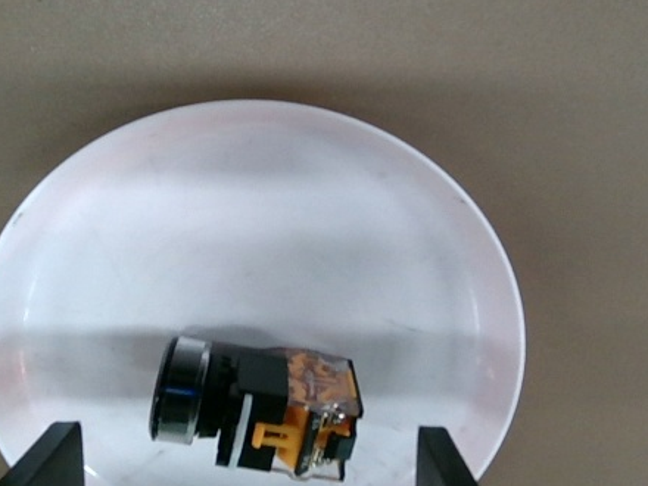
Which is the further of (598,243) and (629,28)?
(598,243)

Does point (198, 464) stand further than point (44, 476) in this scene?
Yes

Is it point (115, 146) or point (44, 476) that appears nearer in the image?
point (44, 476)

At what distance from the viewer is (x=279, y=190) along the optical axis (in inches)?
7.59

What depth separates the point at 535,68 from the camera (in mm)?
192

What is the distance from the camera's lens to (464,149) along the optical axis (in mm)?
198

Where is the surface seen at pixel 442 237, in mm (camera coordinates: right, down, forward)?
(41, -2, 199)

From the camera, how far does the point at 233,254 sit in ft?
0.65

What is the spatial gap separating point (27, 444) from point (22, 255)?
0.231 ft

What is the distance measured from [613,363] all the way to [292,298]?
129mm

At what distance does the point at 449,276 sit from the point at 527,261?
3.2cm

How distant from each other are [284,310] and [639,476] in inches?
6.56

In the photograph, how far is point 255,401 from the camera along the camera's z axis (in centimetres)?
17.7

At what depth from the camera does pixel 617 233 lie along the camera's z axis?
0.696 feet

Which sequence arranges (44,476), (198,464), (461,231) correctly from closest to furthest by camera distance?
(44,476), (461,231), (198,464)

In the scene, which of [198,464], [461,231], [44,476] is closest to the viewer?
[44,476]

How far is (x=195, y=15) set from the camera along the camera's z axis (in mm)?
177

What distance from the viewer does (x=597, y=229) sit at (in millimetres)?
211

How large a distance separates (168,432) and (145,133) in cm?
9.6

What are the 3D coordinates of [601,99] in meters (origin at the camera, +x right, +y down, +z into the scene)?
(0.094, -0.049, 0.197)

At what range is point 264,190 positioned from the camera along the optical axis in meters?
0.19

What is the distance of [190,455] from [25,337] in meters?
0.08

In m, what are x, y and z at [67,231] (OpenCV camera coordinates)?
(-0.086, -0.004, 0.186)
